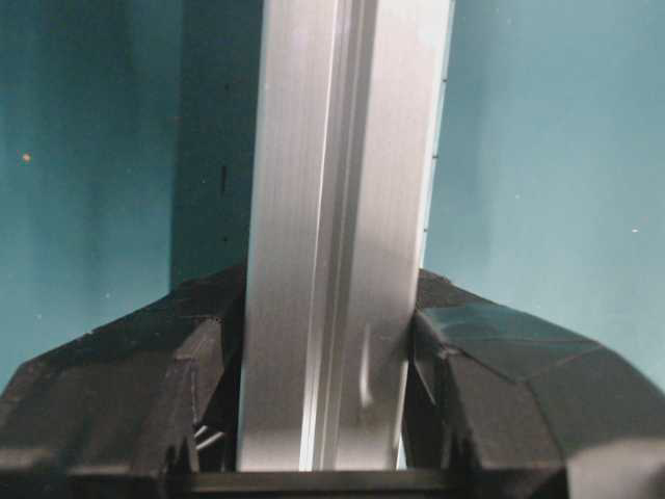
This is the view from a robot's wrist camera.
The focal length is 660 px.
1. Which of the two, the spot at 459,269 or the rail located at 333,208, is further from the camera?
Checking the spot at 459,269 against the rail located at 333,208, the farther from the camera turns out to be the spot at 459,269.
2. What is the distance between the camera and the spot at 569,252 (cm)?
The spot at 569,252 lies at roughly 15.7 centimeters from the camera.
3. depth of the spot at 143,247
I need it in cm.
The camera sees the spot at 143,247 at a depth of 15.3 centimeters.
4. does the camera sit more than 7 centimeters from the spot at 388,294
yep
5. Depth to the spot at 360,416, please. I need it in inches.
Along the camera's viewing axis, the spot at 360,416 is 4.4 inches out.
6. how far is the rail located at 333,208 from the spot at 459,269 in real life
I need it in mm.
A straight line from the spot at 459,269 to the rail located at 333,208 would be 64 millimeters long.
